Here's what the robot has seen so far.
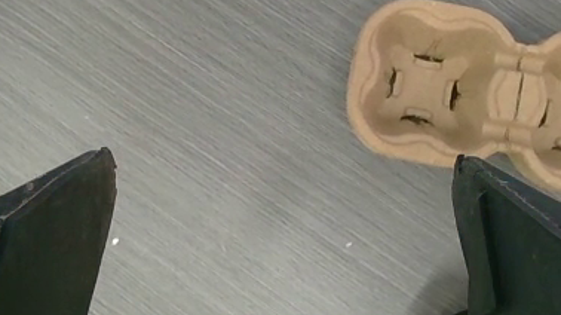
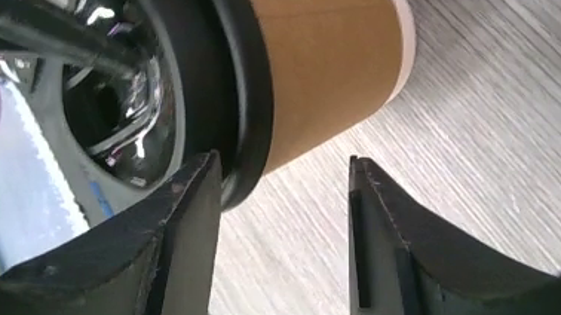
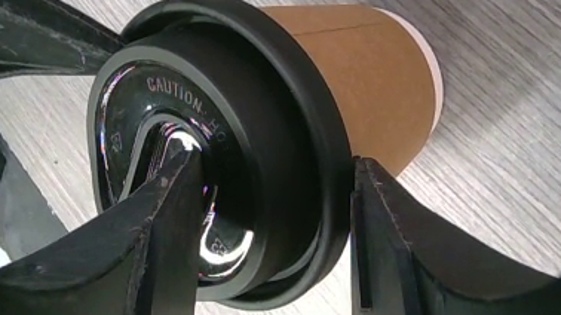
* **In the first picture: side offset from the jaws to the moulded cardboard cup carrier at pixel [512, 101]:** Right 143 mm
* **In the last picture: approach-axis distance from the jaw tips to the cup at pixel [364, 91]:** 20 mm
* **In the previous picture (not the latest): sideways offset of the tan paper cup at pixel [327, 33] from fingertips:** Right 13 mm
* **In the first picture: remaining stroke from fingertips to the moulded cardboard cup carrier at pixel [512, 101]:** 155 mm
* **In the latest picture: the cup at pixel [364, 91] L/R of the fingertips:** Right
